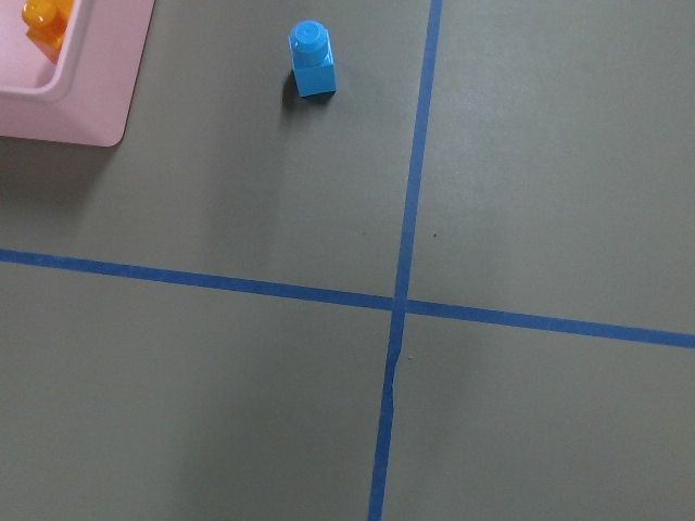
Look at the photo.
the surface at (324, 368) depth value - 36.8 centimetres
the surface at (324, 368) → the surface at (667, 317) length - 25.4 centimetres
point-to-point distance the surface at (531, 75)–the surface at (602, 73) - 5.7 centimetres
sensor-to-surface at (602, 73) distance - 40.8 centimetres
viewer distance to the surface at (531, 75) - 41.0 centimetres
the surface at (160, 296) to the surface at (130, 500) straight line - 14.5 centimetres
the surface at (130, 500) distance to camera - 35.4 centimetres
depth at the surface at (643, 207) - 38.4 centimetres
